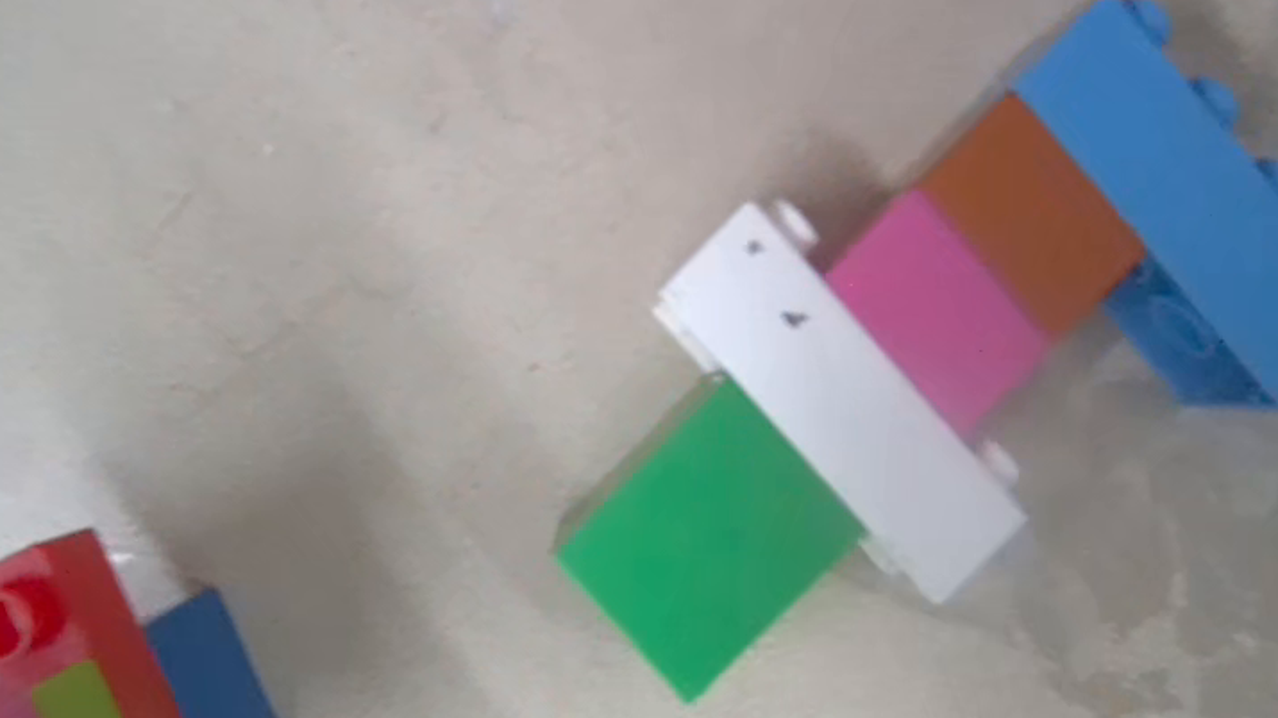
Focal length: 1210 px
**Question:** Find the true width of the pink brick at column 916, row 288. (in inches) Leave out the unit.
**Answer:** 0.8

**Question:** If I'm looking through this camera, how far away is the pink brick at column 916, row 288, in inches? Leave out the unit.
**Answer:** 7.3

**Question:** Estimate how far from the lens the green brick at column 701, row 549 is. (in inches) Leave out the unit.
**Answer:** 7.5

